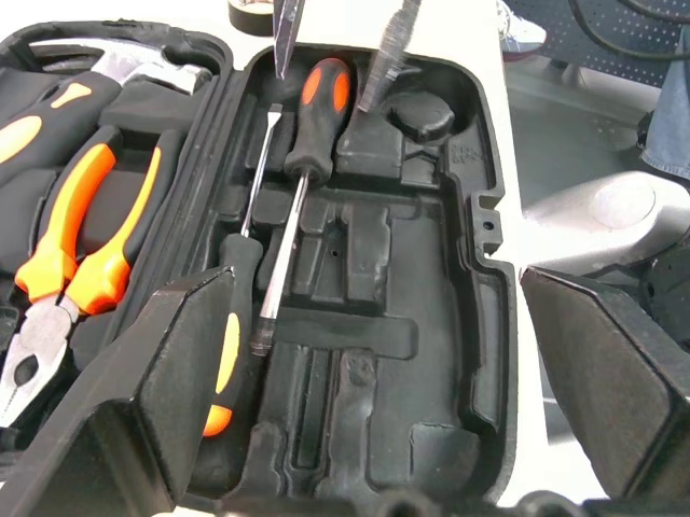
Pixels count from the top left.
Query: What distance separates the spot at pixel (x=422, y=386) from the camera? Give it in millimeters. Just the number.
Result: 177
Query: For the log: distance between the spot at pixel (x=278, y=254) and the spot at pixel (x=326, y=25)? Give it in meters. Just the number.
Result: 0.218
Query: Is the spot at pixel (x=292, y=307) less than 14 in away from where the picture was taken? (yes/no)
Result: yes
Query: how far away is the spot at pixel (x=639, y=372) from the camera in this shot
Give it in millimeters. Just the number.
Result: 63
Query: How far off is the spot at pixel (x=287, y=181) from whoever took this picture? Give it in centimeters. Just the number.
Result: 22.5
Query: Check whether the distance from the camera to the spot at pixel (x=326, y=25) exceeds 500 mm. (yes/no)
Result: no
